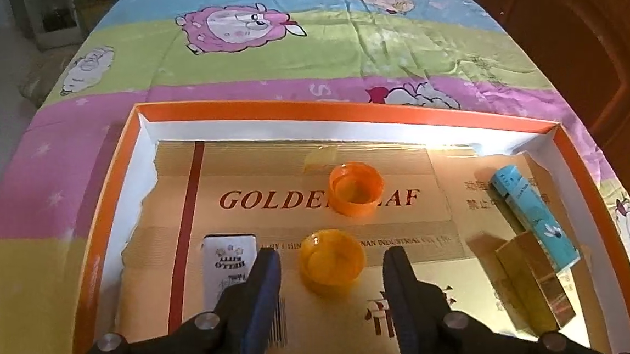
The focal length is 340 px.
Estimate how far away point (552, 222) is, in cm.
17.9
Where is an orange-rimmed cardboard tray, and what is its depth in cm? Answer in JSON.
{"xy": [338, 111], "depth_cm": 19.4}
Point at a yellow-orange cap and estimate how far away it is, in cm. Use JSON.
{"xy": [331, 263], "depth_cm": 15.3}
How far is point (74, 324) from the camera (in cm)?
9.3
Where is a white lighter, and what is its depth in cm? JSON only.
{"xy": [229, 263], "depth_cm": 13.9}
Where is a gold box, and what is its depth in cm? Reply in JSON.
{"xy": [535, 283], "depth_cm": 14.7}
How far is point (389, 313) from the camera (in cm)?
14.8
